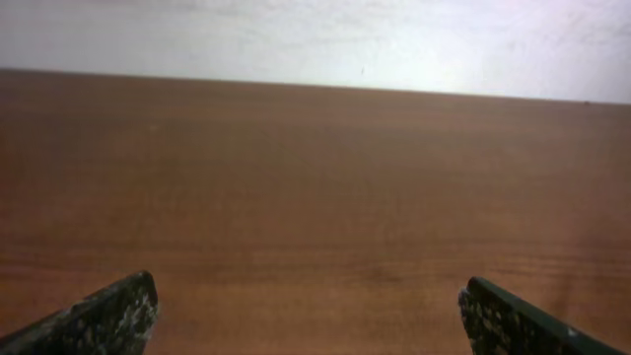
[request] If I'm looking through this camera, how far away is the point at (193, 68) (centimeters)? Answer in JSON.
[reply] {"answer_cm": 58.5}
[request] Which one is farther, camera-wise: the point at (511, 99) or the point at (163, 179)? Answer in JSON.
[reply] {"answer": "point at (511, 99)"}
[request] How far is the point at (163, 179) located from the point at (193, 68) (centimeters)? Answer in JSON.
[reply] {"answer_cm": 30.1}
